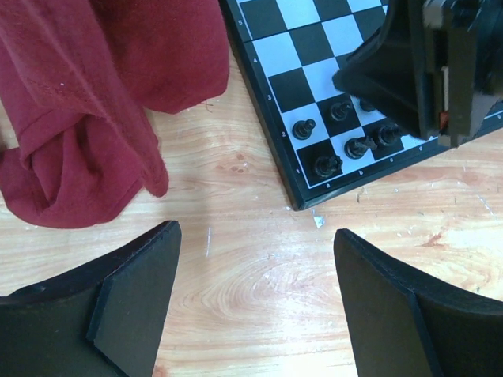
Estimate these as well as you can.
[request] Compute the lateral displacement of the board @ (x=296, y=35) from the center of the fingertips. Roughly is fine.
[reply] 30 mm to the right
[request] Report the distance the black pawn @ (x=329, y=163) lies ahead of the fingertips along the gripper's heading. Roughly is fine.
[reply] 108 mm
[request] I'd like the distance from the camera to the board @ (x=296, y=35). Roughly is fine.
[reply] 283 mm
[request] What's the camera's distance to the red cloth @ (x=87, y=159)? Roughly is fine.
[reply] 224 mm
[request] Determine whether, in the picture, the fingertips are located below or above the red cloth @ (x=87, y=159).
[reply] below
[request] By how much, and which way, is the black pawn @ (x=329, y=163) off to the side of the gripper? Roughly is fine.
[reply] 55 mm to the right
